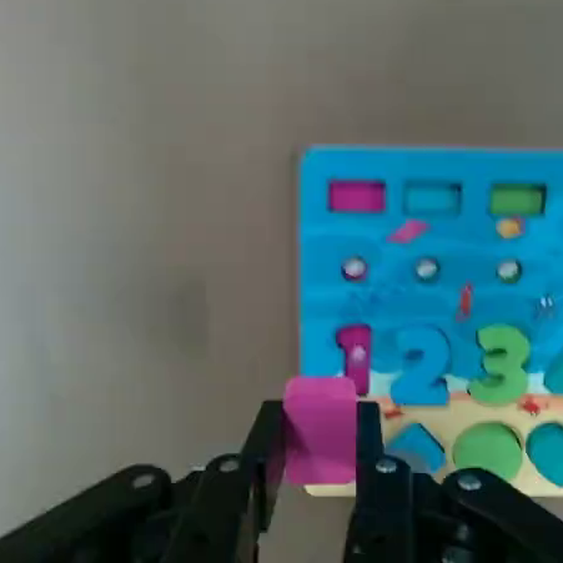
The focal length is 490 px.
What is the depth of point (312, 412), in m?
0.148
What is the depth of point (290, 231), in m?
0.223
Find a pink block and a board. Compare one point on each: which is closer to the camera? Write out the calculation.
Pink block: at (318, 406), depth ~ 14.8 cm
Board: at (536, 307), depth ~ 22.9 cm
Comparison: 14.8 < 22.9
Closer: pink block
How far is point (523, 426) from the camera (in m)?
0.248
